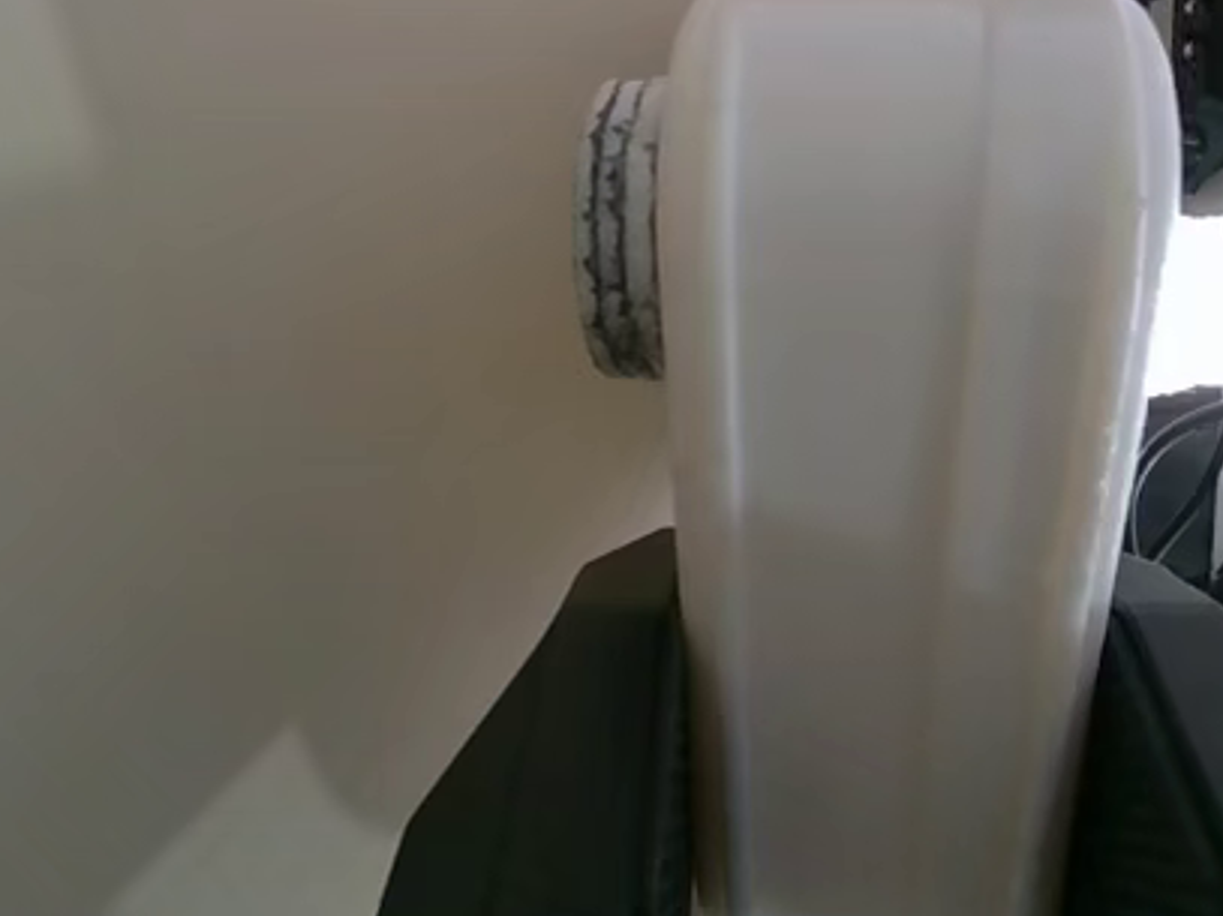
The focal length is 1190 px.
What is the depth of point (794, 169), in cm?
6.0
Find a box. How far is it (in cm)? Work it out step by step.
Location: (914, 506)
Opposite edges: (677, 530), (1122, 530)
Size in pixels = 1122 - 677 = 445 px
Real size ~ 2.4 cm
Depth = focal length * real size / size in pixels = 1190 * 2.4 / 445 = 6.4 cm
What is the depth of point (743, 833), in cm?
7.3
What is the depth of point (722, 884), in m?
0.075
